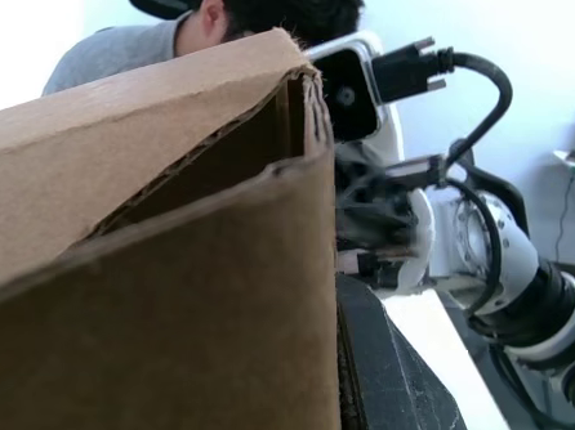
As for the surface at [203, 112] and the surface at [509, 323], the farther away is the surface at [509, 323].
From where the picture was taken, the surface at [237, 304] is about 4.8 cm away.
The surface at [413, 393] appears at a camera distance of 6.3 cm.
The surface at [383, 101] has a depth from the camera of 21.8 cm.
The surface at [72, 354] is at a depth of 4.4 cm.
